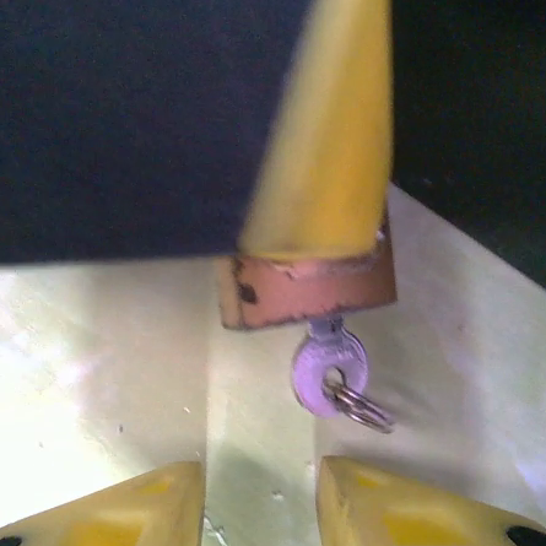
the tiny round-headed metal key at pixel (326, 366) L/R of the fingertips: Right
hand-frame displacement to the small brass-coloured padlock at pixel (306, 293): Right 0.006 m, up 0.043 m and back 0.005 m
Vertical direction from the tool axis to the tiny round-headed metal key at pixel (326, 366) in wrist view: Up
forward gap from the gripper tips along the gripper's axis to the tiny round-headed metal key at pixel (326, 366): 0.012 m
